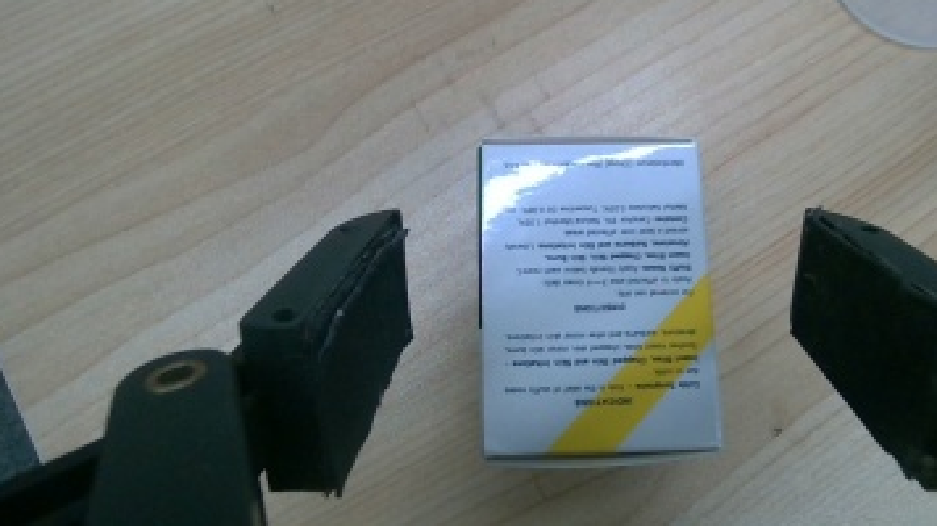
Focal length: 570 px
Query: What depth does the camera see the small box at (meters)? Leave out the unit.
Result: 0.110
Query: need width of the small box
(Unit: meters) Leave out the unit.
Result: 0.045
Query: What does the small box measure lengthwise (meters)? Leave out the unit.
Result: 0.062
